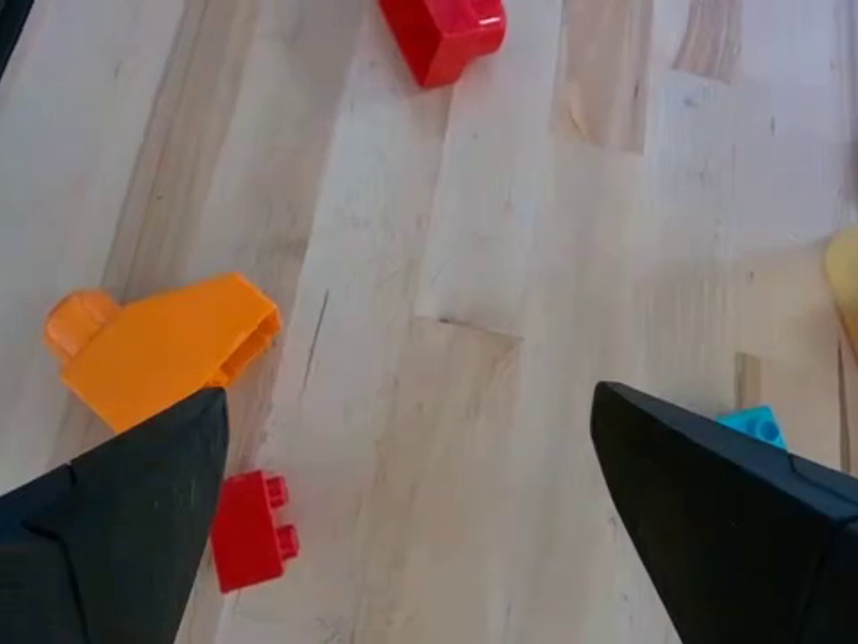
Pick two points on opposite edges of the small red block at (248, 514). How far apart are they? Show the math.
Actual span ≈ 3.2 cm
Opposite edges: (239, 475), (263, 581)
Apparent span = √((263 − 239)² + (581 − 475)²) = 109 px
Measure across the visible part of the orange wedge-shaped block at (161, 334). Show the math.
Actual span ≈ 6.8 cm
Opposite edges: (61, 378), (260, 291)
Apparent span = √((260 − 61)² + (378 − 291)²) = 217 px
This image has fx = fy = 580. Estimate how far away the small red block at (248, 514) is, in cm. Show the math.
Depth = focal length × actual span ÷ apparent span = 580 × 3.2 ÷ 109 = 17.0 cm
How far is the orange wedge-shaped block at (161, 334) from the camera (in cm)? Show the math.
Depth = focal length × actual span ÷ apparent span = 580 × 6.8 ÷ 217 = 18.2 cm
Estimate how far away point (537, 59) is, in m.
0.265
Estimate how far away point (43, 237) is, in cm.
22.7
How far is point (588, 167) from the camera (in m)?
0.252
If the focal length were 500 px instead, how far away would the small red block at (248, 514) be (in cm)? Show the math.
Depth = focal length × actual span ÷ apparent span = 500 × 3.2 ÷ 109 = 14.7 cm
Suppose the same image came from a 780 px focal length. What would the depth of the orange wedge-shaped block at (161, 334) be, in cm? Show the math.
Depth = focal length × actual span ÷ apparent span = 780 × 6.8 ÷ 217 = 24.4 cm
